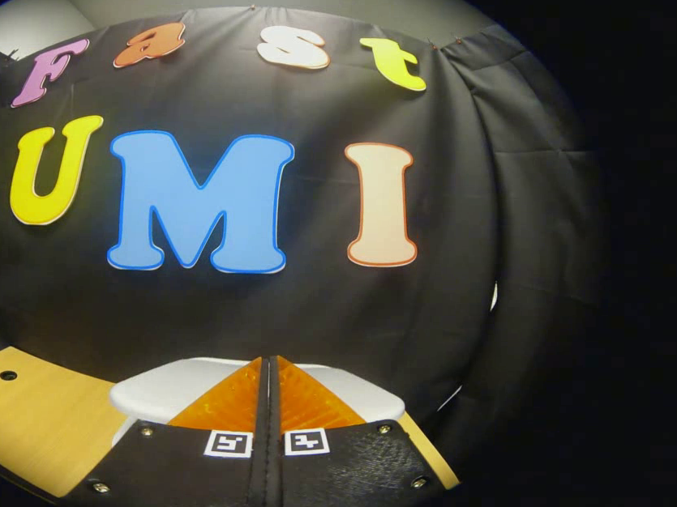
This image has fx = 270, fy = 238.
Give me the depth of the point at column 169, row 181. Give it in millimetres. Number only.
=> 371
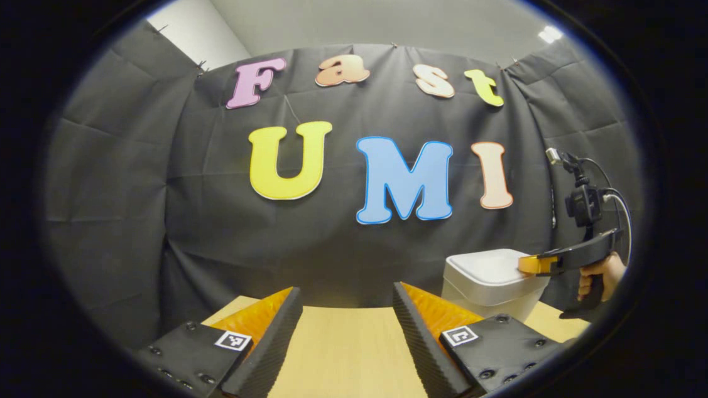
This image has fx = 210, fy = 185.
Give me the depth of the point at column 432, row 251. Give it in millimetres. Number only.
=> 472
